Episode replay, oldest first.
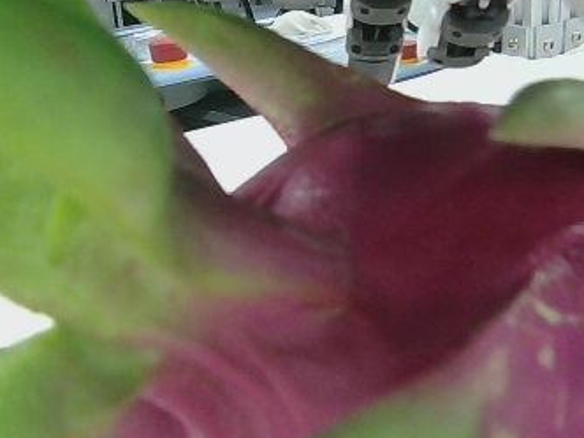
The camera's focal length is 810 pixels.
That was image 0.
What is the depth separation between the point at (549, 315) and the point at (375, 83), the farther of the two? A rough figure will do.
about 26 mm
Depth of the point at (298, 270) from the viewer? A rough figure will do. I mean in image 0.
about 116 mm
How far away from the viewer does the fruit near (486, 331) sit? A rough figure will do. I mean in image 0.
about 113 mm
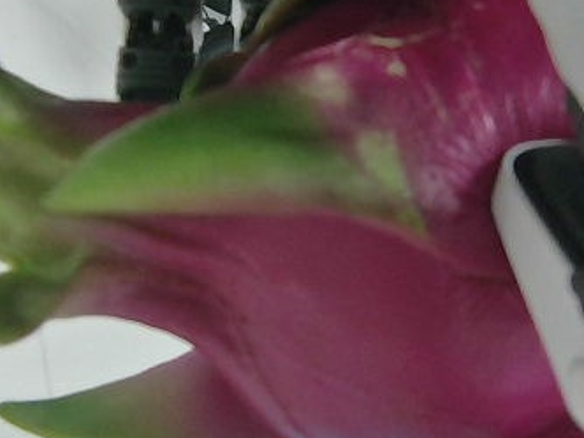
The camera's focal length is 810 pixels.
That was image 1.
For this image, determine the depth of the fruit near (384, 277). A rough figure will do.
about 115 mm
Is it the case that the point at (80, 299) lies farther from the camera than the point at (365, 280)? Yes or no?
yes
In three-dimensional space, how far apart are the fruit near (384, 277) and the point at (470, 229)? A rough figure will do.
about 16 mm
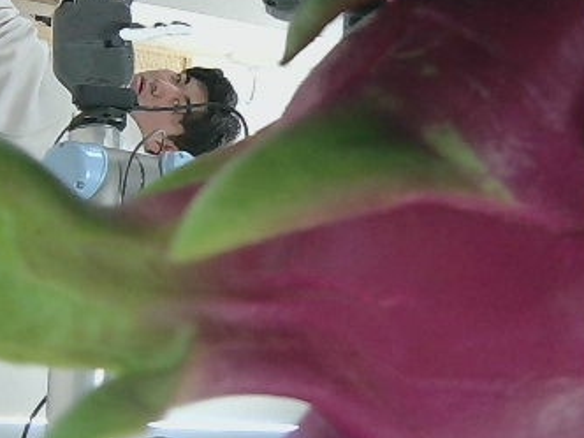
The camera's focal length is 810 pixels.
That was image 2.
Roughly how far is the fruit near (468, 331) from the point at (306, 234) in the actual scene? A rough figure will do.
about 26 mm
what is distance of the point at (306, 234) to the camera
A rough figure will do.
about 115 mm
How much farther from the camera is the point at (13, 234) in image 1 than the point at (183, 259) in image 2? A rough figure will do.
26 mm
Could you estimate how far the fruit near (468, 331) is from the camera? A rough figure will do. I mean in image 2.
about 111 mm
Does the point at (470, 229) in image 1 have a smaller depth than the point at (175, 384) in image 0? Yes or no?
yes
